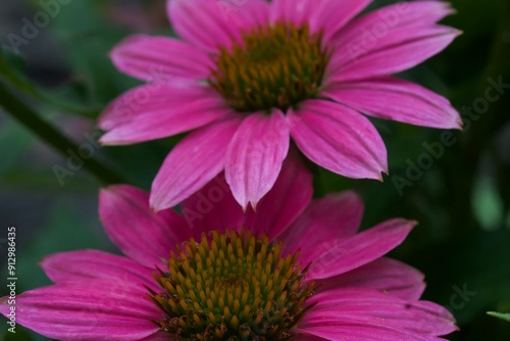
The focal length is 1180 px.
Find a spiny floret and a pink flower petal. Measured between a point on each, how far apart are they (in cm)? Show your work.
Spiny floret: pixel (270, 67), depth ≈ 31.5 cm
Pink flower petal: pixel (396, 102), depth ≈ 29.4 cm
Offset across the image ≈ 3.3 cm
Depth offset = 31.5 − 29.4 = 2.1 cm
Distance = √(offset across the image² + depth offset²) = √(3.3² + 2.1²) = 3.9 cm
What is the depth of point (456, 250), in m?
0.340
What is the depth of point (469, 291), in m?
0.327
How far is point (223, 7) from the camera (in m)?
0.347
